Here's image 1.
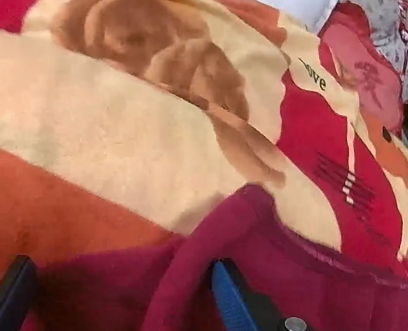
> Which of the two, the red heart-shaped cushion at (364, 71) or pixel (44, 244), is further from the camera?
The red heart-shaped cushion at (364, 71)
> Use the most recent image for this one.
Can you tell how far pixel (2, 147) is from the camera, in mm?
114 millimeters
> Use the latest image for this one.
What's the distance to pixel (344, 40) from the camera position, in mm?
730 millimeters
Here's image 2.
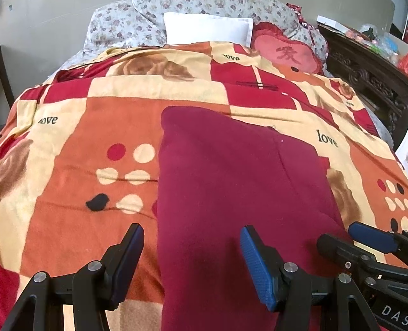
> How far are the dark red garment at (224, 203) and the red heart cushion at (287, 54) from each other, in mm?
927 millimeters
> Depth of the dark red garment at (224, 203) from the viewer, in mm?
166 millimeters
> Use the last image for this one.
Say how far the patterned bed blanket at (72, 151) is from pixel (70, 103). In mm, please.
132 millimeters
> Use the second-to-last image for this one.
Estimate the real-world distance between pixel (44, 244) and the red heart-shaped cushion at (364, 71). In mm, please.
857 millimeters
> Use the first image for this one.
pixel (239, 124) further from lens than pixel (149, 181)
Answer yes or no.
Yes
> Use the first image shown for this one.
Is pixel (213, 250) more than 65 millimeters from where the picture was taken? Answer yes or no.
Yes
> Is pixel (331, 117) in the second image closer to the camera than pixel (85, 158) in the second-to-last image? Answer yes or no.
No
